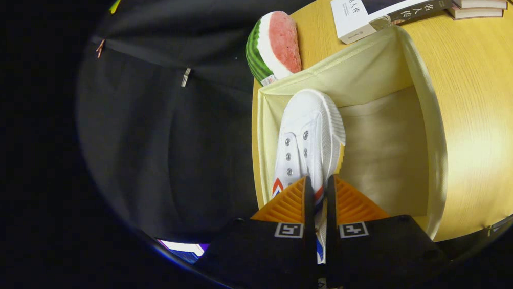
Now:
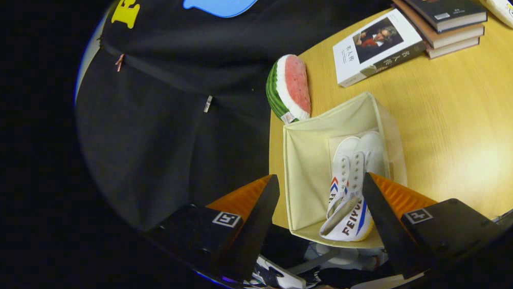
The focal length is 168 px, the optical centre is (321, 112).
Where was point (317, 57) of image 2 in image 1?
[311, 14]
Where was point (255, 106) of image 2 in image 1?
[240, 77]
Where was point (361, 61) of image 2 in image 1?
[369, 11]
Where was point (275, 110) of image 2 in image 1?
[256, 74]
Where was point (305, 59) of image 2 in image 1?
[296, 19]
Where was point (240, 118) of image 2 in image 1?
[221, 91]
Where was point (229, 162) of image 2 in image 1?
[210, 142]
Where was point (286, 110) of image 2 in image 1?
[269, 73]
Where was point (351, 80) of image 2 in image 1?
[355, 34]
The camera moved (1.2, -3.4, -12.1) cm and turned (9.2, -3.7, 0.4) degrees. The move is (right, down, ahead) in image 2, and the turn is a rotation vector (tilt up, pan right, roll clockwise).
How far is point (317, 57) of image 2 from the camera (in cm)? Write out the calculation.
Match in image 1: (311, 14)
Lens distortion: too large to triangulate
Estimated depth ~ 65.2 cm
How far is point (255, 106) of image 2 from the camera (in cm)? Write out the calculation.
Match in image 1: (240, 77)
Lens distortion: too large to triangulate
Estimated depth ~ 103.5 cm
